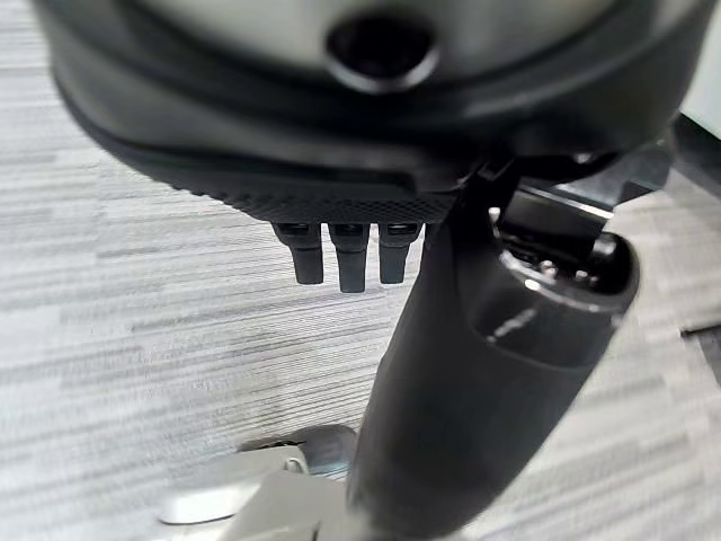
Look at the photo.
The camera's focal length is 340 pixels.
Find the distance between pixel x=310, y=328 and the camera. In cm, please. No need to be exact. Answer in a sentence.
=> Pixel x=310, y=328 lies at roughly 57 cm from the camera.
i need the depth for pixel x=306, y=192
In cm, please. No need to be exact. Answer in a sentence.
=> From the lens, pixel x=306, y=192 is about 7 cm away.
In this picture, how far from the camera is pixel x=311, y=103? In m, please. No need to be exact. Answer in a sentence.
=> In this image, the depth of pixel x=311, y=103 is roughly 0.05 m.
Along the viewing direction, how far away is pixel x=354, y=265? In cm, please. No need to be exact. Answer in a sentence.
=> Looking through the camera, pixel x=354, y=265 is about 16 cm away.
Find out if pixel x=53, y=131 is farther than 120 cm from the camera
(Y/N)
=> N
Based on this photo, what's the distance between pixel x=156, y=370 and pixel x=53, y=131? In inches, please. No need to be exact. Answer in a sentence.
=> The straight-line distance between pixel x=156, y=370 and pixel x=53, y=131 is 18 in.
